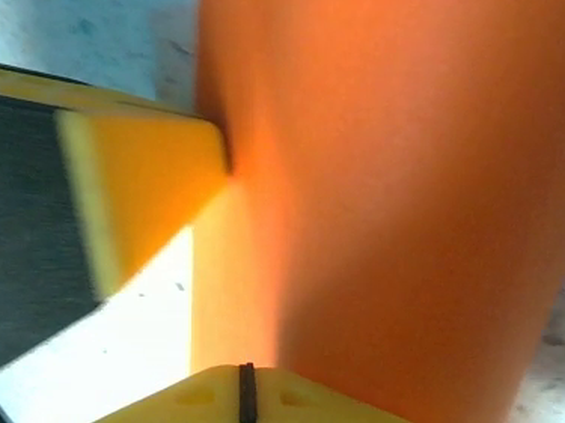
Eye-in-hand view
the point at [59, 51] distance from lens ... 16.5 cm
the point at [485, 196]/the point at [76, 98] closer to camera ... the point at [485, 196]
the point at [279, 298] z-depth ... 12.2 cm
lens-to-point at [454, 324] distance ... 9.6 cm
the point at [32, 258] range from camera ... 9.8 cm
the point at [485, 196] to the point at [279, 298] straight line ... 5.2 cm
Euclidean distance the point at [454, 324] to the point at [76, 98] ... 7.7 cm
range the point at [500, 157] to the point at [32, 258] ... 7.5 cm
